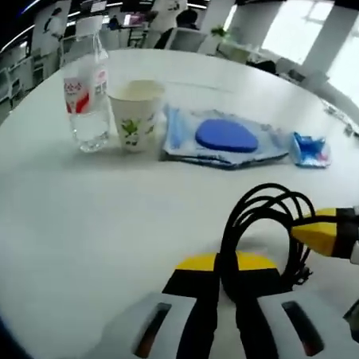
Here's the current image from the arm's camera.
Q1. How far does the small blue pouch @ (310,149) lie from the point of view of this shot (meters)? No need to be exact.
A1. 0.28 meters

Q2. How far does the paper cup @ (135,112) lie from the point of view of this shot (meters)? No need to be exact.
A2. 0.18 meters

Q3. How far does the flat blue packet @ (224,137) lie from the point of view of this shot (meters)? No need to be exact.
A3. 0.25 meters

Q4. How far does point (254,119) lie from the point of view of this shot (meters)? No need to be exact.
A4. 0.34 meters

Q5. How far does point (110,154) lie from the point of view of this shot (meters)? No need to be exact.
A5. 0.22 meters

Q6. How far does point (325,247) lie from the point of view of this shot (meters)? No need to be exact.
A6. 0.09 meters

